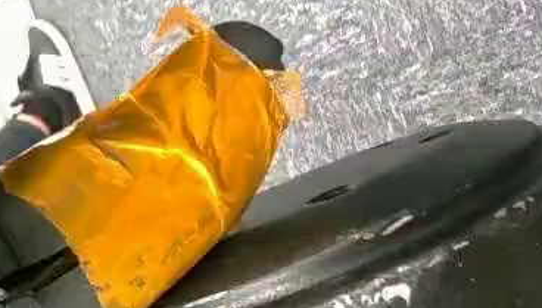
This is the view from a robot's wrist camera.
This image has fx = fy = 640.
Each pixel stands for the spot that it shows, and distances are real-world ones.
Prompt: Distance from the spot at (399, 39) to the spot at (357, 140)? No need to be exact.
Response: Straight line: 14 cm.

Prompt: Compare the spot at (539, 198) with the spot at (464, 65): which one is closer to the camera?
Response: The spot at (539, 198), by the look of it.

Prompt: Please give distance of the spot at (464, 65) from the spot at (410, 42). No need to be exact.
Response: ~7 cm

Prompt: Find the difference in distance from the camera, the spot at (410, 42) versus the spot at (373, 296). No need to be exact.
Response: Approximately 60 cm.

